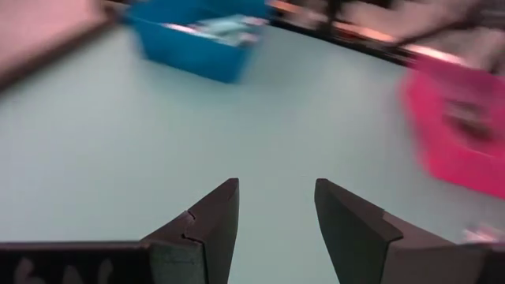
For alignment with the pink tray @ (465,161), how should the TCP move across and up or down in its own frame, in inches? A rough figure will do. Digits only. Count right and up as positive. +10, -3
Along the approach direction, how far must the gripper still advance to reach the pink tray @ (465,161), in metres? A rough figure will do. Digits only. 0.20
